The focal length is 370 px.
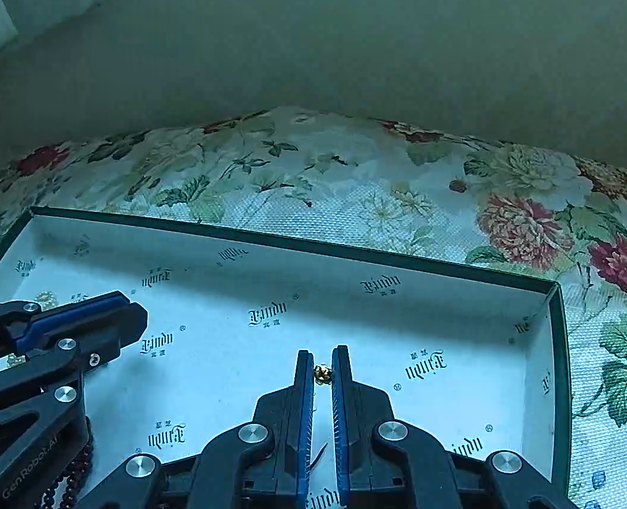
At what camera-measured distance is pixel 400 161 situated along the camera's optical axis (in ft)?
0.849

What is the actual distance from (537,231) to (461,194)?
0.204ft

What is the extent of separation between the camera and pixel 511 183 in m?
0.254

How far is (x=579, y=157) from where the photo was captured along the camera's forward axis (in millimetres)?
276

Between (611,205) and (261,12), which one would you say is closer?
(611,205)

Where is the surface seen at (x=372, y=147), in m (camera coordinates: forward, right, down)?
(0.270, 0.045, -0.082)

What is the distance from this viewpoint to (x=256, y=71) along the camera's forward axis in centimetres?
35.4

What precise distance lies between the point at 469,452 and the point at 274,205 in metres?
0.179

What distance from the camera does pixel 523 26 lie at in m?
0.259

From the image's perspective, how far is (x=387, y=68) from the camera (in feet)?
1.087

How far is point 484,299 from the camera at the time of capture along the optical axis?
5.82 inches

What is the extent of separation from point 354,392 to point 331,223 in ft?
0.458

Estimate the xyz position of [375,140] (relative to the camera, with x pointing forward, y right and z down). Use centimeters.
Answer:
(27.8, 4.9, -9.1)

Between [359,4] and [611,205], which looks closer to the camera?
[611,205]

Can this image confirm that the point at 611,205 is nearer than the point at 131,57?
Yes

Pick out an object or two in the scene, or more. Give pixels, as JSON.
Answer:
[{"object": "gold bead", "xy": [322, 373]}]

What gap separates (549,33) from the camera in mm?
254

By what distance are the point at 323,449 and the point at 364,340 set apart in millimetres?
54
